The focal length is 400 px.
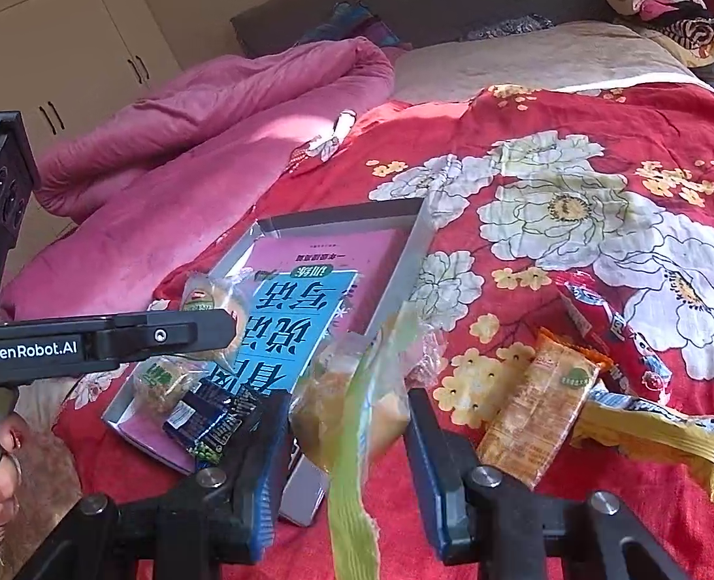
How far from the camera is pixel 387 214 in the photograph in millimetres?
404

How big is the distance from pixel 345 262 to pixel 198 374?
0.18m

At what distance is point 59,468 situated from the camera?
0.944 ft

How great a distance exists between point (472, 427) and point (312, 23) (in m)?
2.35

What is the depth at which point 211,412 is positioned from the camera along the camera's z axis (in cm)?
27.0

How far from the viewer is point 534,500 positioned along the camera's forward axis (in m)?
0.07

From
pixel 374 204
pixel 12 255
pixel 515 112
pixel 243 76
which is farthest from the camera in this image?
pixel 12 255

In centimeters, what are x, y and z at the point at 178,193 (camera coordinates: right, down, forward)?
(-28.7, -15.8, 59.0)

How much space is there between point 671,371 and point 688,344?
25mm

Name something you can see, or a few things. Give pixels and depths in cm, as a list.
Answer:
- red candy strip (610,330): 19.4 cm
- box (407,258): 32.5 cm
- yellow wafer pack (675,432): 12.2 cm
- orange cracker pack (541,412): 18.4 cm
- light green wrapped bread pack (355,428): 9.4 cm

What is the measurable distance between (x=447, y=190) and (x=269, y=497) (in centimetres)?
39.6

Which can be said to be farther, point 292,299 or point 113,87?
point 113,87

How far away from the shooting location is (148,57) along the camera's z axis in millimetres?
2266

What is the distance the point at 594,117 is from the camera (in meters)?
0.46

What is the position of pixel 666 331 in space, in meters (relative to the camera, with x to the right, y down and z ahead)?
(0.191, 0.024, 0.192)

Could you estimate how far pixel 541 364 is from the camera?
0.20m

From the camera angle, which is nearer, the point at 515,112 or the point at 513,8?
the point at 515,112

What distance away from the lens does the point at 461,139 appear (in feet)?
1.77
